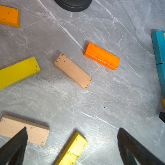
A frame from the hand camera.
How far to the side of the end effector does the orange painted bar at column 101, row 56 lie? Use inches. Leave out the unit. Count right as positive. +2.6
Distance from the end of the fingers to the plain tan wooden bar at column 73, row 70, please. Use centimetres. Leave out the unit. 12.8
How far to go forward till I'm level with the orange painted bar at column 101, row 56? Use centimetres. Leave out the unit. 15.9
